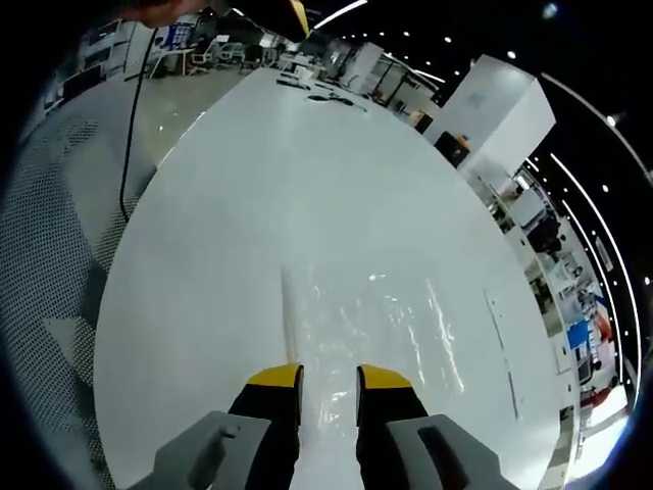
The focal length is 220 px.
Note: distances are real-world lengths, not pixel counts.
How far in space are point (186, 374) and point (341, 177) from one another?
1.142 feet

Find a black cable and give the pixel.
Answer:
(128, 152)

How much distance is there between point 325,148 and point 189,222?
1.037 ft

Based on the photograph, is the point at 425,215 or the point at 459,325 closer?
the point at 459,325

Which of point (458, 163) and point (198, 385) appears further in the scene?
point (458, 163)

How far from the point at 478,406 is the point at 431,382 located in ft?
0.38

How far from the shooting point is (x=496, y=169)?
1892 millimetres

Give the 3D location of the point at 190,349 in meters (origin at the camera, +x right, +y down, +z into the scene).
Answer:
(-0.103, 0.066, 0.127)

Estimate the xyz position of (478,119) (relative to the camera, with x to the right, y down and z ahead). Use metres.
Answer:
(1.863, -1.760, 1.736)

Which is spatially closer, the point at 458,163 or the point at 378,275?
the point at 378,275

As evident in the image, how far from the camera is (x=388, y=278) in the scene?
0.26m

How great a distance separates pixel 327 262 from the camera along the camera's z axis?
22.9 cm

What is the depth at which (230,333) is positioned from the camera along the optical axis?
5.85 inches

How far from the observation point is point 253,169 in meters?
0.27

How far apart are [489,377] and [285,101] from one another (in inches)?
32.93

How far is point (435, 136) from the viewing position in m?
2.34

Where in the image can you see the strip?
(513, 395)

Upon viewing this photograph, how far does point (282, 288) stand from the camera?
190mm

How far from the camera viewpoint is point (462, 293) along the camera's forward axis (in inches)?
12.28

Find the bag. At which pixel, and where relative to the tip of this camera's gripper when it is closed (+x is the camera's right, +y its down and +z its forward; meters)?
[377, 315], offset (0.040, 0.002, 0.089)
